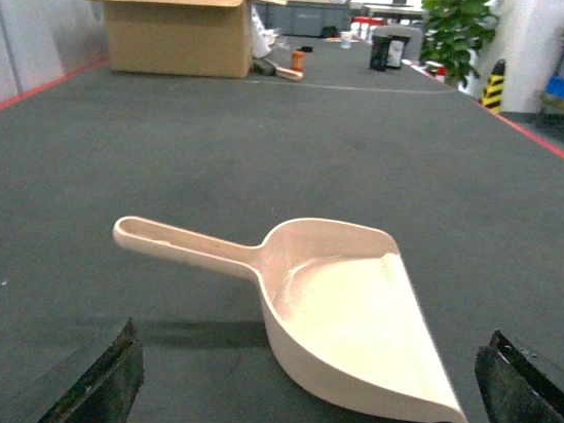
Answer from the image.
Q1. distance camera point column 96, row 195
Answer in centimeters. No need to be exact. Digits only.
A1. 62

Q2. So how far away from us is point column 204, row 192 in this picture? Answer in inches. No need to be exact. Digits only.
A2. 25

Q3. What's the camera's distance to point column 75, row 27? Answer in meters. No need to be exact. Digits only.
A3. 1.38

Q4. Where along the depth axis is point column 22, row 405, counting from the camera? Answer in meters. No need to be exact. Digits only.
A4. 0.07

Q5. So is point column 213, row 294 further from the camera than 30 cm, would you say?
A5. Yes

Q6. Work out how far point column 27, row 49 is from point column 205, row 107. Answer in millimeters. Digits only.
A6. 509

